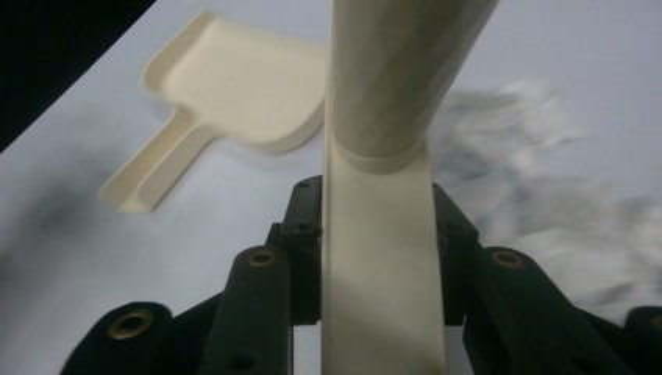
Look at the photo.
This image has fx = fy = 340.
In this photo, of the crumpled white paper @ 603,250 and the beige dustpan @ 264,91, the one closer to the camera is the crumpled white paper.
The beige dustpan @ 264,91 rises 2.1 cm from the table.
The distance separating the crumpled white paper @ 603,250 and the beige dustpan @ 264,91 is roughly 22.4 cm.
